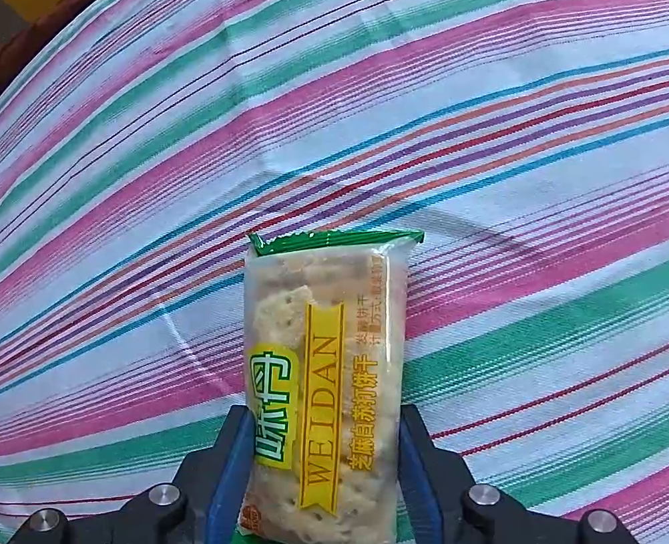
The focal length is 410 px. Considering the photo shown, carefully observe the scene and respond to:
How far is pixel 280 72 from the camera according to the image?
175 mm

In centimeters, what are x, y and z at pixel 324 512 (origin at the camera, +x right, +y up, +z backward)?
(-0.3, -6.9, -10.3)

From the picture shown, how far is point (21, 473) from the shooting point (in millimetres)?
186

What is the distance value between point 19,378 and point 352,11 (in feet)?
0.935

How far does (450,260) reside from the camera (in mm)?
136

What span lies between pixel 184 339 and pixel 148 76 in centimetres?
16.0

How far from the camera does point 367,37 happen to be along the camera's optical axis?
0.165 m

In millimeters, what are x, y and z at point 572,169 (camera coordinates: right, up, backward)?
(86, 39, -128)

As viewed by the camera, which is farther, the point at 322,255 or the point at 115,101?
the point at 115,101

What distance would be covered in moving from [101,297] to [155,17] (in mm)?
192

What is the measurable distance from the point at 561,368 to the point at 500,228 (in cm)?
5.2

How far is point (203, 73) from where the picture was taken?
0.629ft

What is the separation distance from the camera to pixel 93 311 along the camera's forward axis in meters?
0.183

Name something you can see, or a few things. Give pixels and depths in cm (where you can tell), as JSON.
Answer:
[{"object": "green-and-clear WEIDAN biscuit packet", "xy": [328, 402]}, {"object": "striped sheet", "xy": [532, 108], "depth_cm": 13.7}]

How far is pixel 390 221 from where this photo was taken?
0.145m

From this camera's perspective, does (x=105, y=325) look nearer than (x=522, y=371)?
No

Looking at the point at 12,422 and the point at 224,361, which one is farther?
the point at 12,422

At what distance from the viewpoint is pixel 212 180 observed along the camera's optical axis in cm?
17.3
